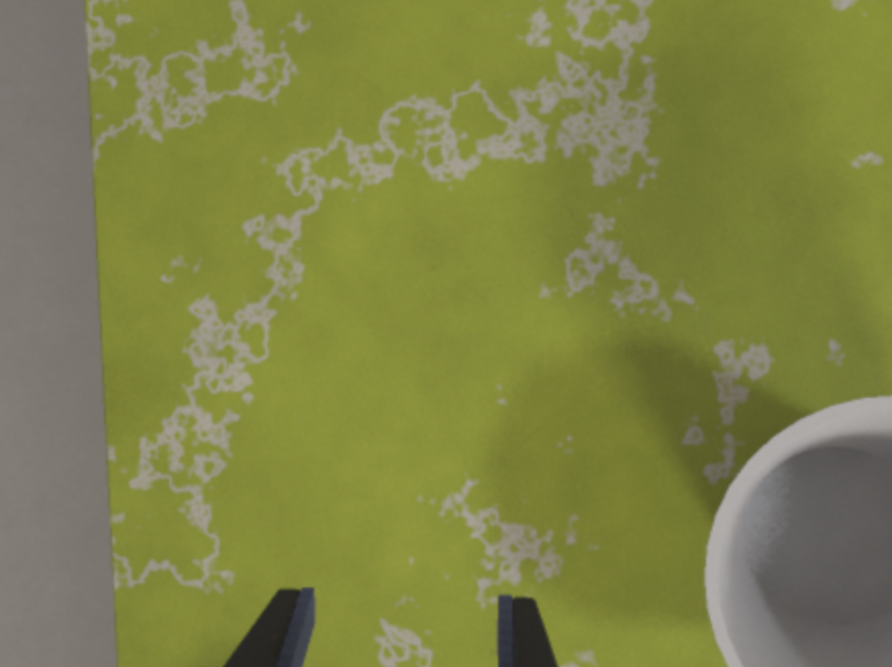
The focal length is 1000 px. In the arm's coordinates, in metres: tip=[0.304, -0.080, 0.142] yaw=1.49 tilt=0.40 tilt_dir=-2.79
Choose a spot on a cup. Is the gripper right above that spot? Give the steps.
Cup: at (880, 584)
Where the gripper would land: (539, 491)
Offset right in the image ~ 0.107 m
Offset up in the image ~ -0.022 m
Image right, in the arm's axes = (cos(yaw), sin(yaw)) = (cos(1.49), sin(1.49)) = (0.081, 0.997)
Image up, in the arm's axes = (-sin(yaw), cos(yaw)) = (-0.997, 0.081)
Move = offset right * image right + offset up * image up = 0.107 * (0.081, 0.997) + (-0.022) * (-0.997, 0.081) = (0.031, 0.105) m
Target = tip + move = (0.304, -0.080) + (0.031, 0.105) = (0.335, 0.025) m
Distance to move = sqrt(0.031**2 + 0.105**2) = 0.109 m
Lined up (within 0.02 m)? 0.109 >= 0.02, so no
